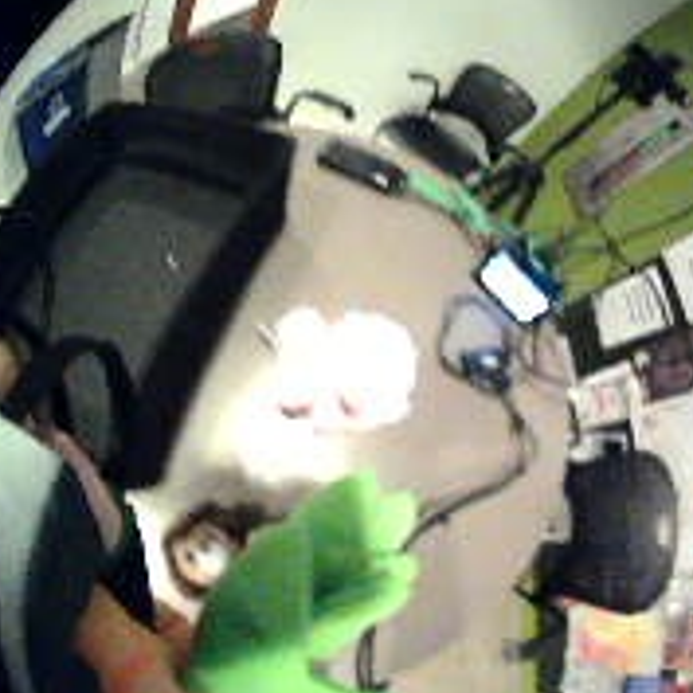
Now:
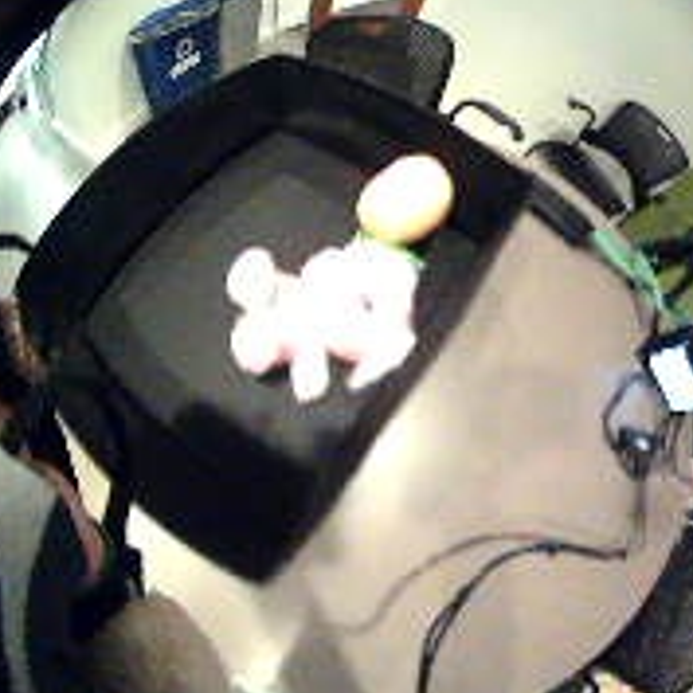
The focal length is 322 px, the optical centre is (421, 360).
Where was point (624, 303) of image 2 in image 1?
[453, 237]
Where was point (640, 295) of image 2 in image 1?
[464, 224]
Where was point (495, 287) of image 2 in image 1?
[309, 248]
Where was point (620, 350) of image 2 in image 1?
[456, 282]
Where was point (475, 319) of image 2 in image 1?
[291, 277]
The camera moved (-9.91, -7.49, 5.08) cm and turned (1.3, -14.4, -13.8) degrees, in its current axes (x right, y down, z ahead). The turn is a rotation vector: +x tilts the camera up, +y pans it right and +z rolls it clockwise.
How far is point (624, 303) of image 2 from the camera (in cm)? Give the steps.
Same point in image 1: (453, 237)
Lens distortion: too large to triangulate
Depth by eye ≈ 45.9 cm
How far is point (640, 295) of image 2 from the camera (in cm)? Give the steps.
Same point in image 1: (464, 224)
Lens distortion: too large to triangulate
Depth by eye ≈ 47.3 cm
